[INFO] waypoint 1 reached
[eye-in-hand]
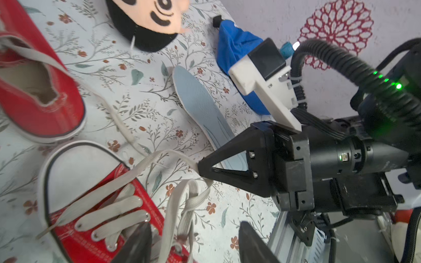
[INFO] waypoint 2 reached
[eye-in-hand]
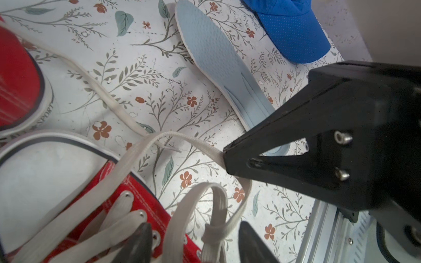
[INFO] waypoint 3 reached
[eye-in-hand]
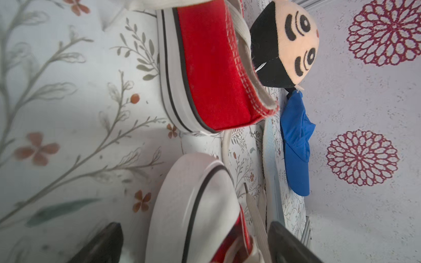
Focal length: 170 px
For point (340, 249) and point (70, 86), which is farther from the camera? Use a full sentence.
Comparing point (340, 249) with point (70, 86), the object at greater depth is point (340, 249).
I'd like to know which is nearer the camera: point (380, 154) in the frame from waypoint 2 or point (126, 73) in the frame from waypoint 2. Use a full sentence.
Looking at point (380, 154) in the frame from waypoint 2 and point (126, 73) in the frame from waypoint 2, the camera sits closer to point (380, 154) in the frame from waypoint 2.
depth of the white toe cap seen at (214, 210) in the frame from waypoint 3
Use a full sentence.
The estimated depth of the white toe cap seen at (214, 210) in the frame from waypoint 3 from the camera is 102 millimetres.
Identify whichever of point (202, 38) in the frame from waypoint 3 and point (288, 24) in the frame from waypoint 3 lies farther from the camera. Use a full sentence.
As for point (202, 38) in the frame from waypoint 3 and point (288, 24) in the frame from waypoint 3, the farther away is point (288, 24) in the frame from waypoint 3.
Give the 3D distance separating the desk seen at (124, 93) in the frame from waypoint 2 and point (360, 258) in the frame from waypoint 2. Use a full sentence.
Between the desk seen at (124, 93) in the frame from waypoint 2 and point (360, 258) in the frame from waypoint 2, the distance is 418 millimetres.
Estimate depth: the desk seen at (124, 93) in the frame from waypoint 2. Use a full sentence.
The depth of the desk seen at (124, 93) in the frame from waypoint 2 is 166 millimetres.
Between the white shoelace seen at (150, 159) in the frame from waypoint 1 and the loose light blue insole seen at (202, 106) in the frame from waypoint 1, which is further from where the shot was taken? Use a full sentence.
Of the loose light blue insole seen at (202, 106) in the frame from waypoint 1 and the white shoelace seen at (150, 159) in the frame from waypoint 1, the one with the larger depth is the loose light blue insole.
